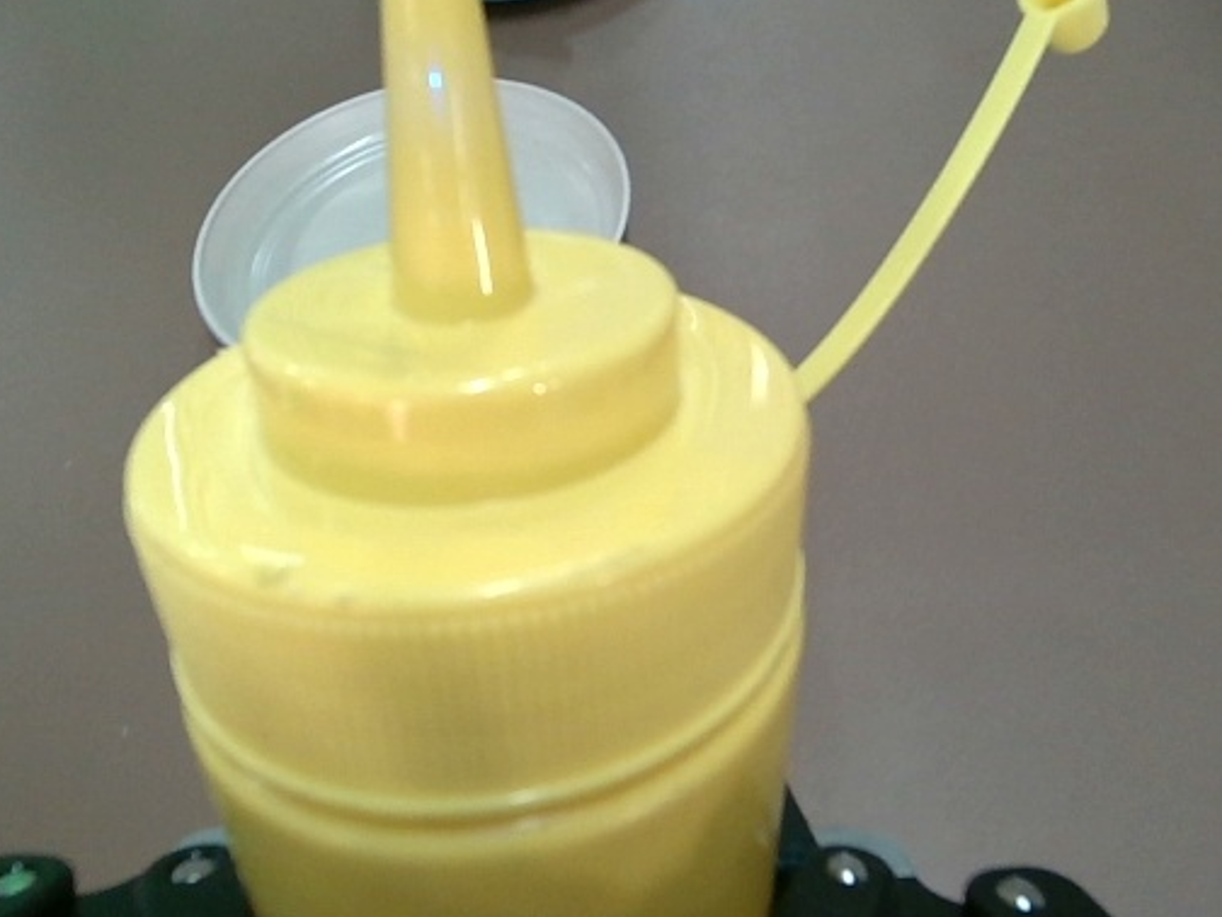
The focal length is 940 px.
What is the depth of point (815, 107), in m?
0.474
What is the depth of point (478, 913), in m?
0.079
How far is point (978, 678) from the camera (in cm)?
30.1
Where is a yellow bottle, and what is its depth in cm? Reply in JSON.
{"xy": [466, 527], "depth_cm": 6.9}
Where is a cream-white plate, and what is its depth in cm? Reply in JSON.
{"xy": [304, 202], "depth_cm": 45.9}
